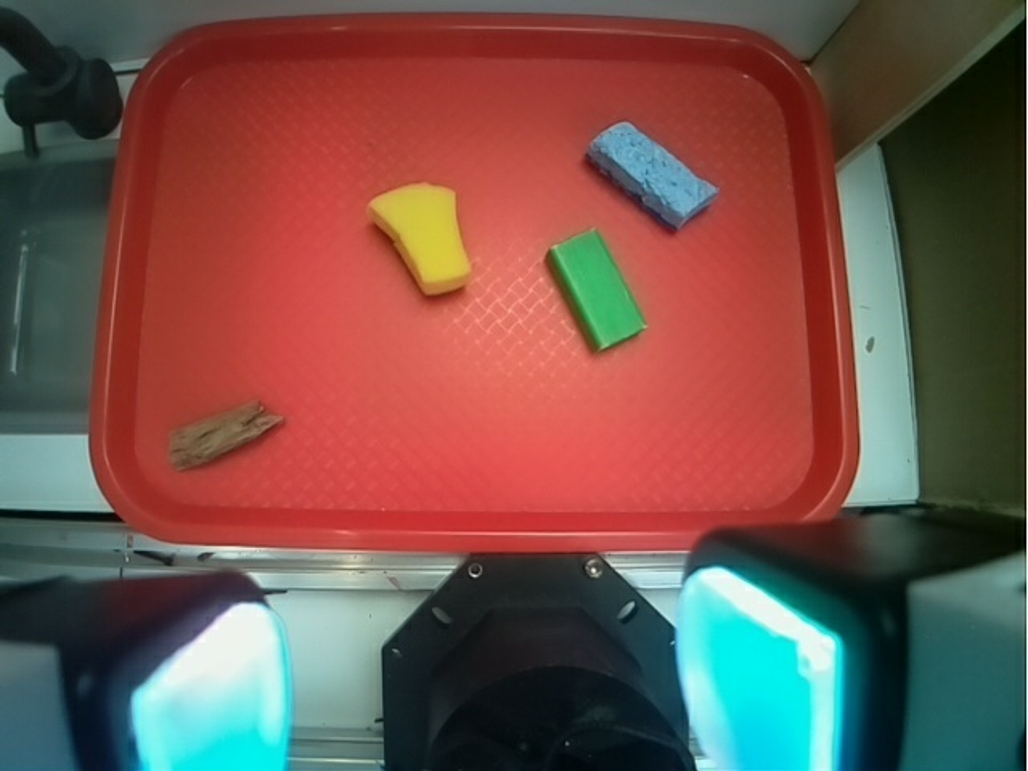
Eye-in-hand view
Estimate the camera's range to the red tray seen at [482, 497]. In inches, please. Return JSON. Answer: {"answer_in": 11.5}
Do you know how wide the green block seen at [593, 289] is? In inches, please. Return JSON. Answer: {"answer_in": 1.3}
To pick up the wood chip seen at [224, 436], how wide is it across? In inches, please. Return JSON. Answer: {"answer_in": 0.9}
Length of the blue sponge seen at [649, 172]? In inches, please. Return JSON. Answer: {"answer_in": 2.8}
How wide is the blue sponge seen at [649, 172], for grasping purposes? In inches, please. Return JSON. Answer: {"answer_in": 1.3}
